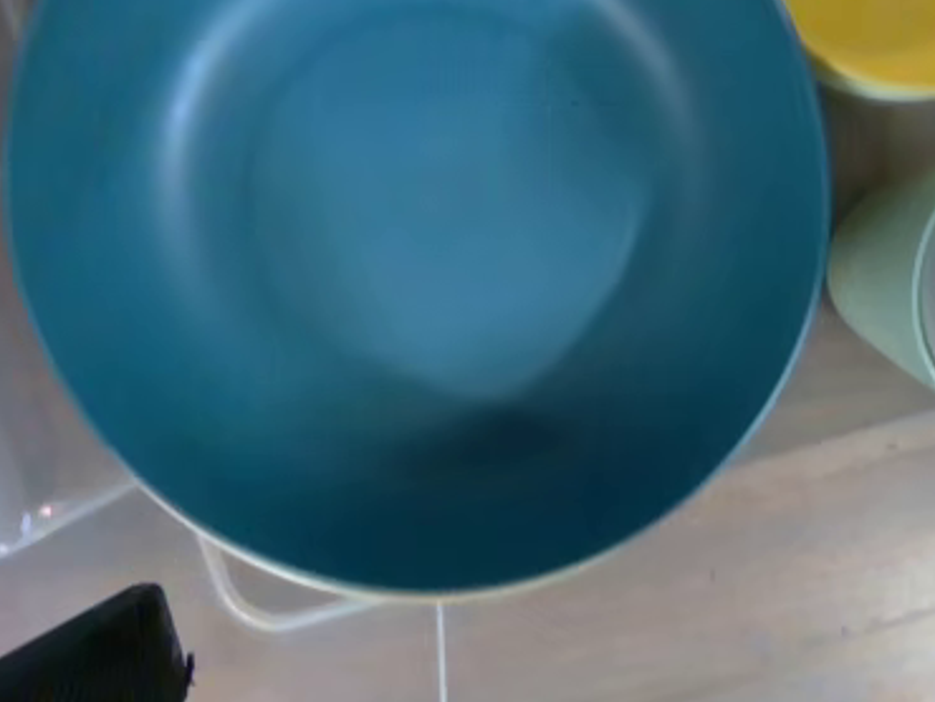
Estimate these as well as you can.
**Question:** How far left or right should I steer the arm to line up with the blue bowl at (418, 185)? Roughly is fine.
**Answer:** left: 5 centimetres

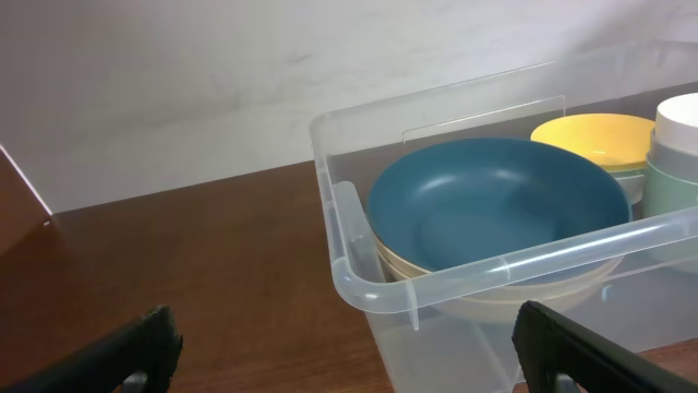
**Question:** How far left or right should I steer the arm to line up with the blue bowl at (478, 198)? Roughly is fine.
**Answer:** right: 13 centimetres

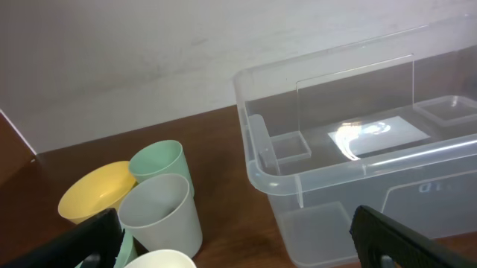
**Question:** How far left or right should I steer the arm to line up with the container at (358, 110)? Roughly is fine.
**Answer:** right: 21 centimetres

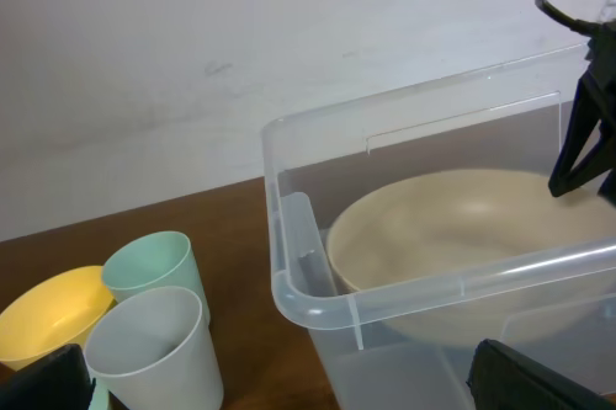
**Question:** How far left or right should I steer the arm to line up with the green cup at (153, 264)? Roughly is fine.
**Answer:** left: 12 centimetres

